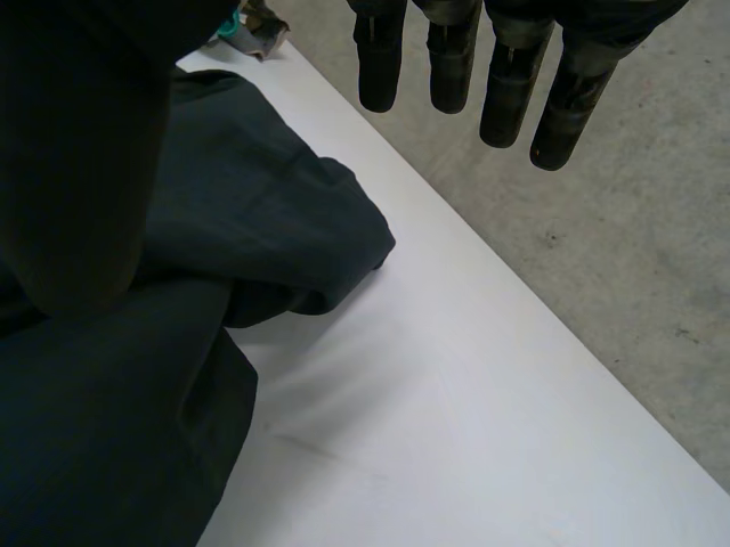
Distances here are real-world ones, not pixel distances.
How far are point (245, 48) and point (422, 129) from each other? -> Roughly 29.5 cm
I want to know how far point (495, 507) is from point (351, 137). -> Roughly 53.4 cm
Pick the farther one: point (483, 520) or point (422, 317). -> Point (422, 317)
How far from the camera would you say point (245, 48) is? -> Roughly 63.3 cm
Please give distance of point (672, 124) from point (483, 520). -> Roughly 52.0 cm
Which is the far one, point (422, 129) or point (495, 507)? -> Point (422, 129)
